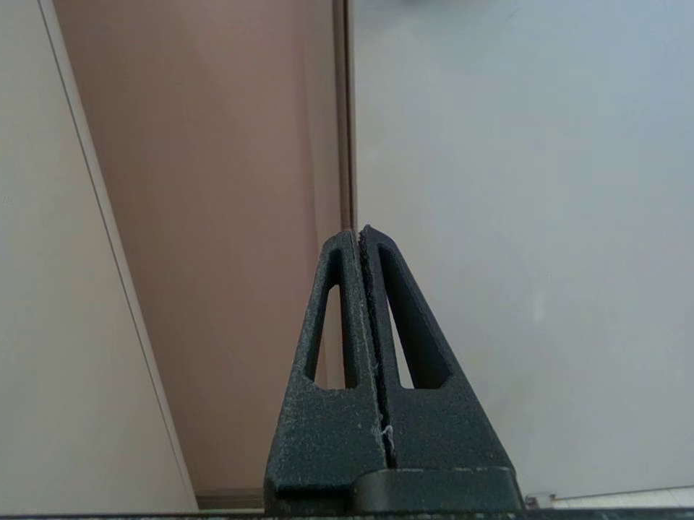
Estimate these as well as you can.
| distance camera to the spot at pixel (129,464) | 0.51 m |
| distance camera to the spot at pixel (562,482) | 0.83 m |
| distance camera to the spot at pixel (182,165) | 0.57 m |
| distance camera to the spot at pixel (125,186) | 0.58 m |
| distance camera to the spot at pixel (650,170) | 0.57 m |
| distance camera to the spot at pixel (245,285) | 0.66 m |
